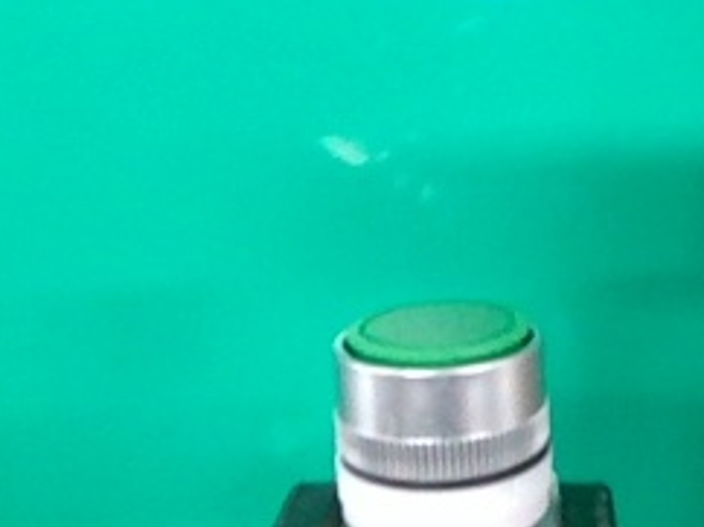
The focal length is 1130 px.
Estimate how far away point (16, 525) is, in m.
0.25
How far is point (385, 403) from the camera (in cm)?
13.7
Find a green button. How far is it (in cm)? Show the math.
Pixel: (446, 333)
Edge pixels: (344, 334), (530, 334)
Size in pixels = 530 − 344 = 186 px
Physical size ≈ 2.4 cm
Distance = focal length × physical size ÷ size in pixels = 1130 × 2.4 ÷ 186 = 14.6 cm
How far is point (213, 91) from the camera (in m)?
0.23
